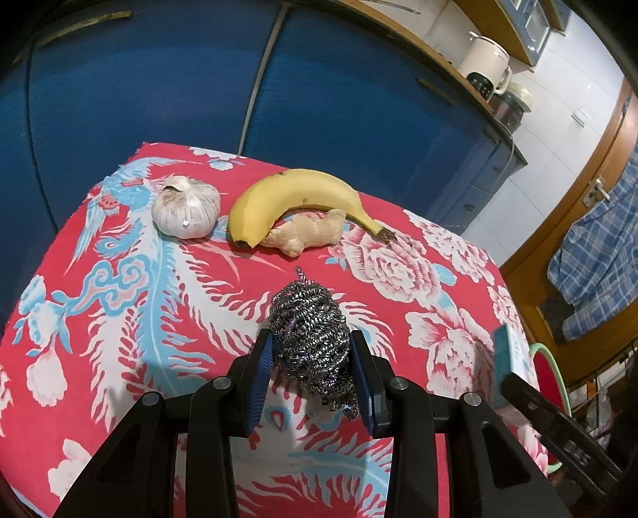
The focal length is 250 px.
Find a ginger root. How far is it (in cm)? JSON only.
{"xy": [302, 232], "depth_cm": 18.6}
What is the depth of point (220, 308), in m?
0.147
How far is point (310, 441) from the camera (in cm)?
11.3
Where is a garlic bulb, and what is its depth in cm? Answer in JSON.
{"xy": [184, 211], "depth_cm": 14.7}
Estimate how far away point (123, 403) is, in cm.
8.8
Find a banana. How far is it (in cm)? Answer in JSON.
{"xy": [262, 204], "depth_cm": 17.7}
